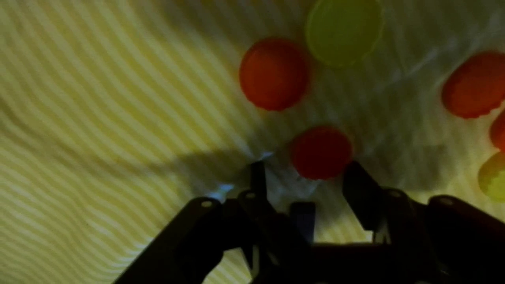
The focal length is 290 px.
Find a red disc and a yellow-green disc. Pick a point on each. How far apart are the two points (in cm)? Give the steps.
Red disc: pixel (475, 85), depth ≈ 13.2 cm
Yellow-green disc: pixel (344, 32), depth ≈ 12.1 cm
Gap in the image plane ≈ 6.7 cm
Depth gap = 13.2 - 12.1 = 1.1 cm
Straight-line distance = √(gap in the image plane² + depth gap²) = √(6.7² + 1.1²) = 6.8 cm
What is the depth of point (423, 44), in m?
0.12
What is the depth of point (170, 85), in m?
0.13
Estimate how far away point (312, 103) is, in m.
0.14
